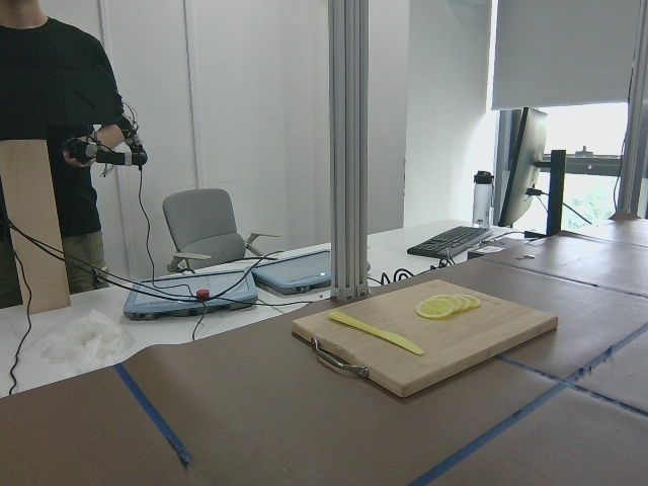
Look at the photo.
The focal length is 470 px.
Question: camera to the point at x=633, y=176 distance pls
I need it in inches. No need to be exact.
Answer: 59 in

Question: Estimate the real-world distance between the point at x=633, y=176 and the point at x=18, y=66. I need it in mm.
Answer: 1879 mm

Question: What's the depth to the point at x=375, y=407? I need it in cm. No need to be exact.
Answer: 52 cm

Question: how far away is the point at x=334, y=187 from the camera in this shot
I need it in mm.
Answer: 779 mm

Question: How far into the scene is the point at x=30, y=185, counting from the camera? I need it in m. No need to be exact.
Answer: 1.05 m

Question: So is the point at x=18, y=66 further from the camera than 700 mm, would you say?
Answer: yes

